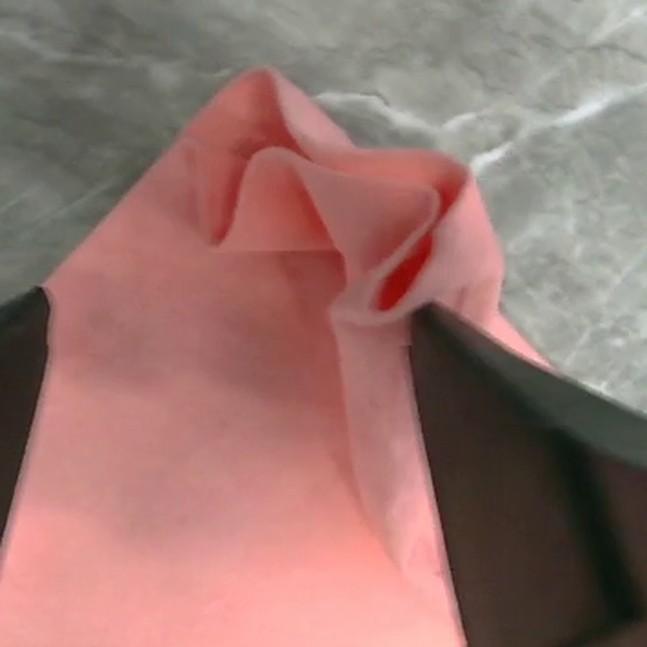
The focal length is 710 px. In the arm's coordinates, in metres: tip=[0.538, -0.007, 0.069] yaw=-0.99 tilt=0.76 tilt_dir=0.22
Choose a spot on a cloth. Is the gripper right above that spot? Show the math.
Cloth: pixel (224, 498)
Spot straight below the gripper: (177, 258)
Offset right in the picture ~ 0.015 m
Offset up in the picture ~ -0.078 m
Picture right, in the arm's axes = (cos(yaw), sin(yaw)) = (cos(-0.99), sin(-0.99)) = (0.549, -0.836)
Picture up, in the arm's axes = (-sin(yaw), cos(yaw)) = (0.836, 0.549)
Move = offset right * picture right + offset up * picture up = 0.015 * (0.549, -0.836) + (-0.078) * (0.836, 0.549) = (-0.057, -0.055) m
Target = tip + move = (0.538, -0.007) + (-0.057, -0.055) = (0.481, -0.062) m
Distance to move = sqrt((-0.057)**2 + (-0.055)**2) = 0.079 m
Lined up (within 0.02 m)? 0.079 >= 0.02, so no
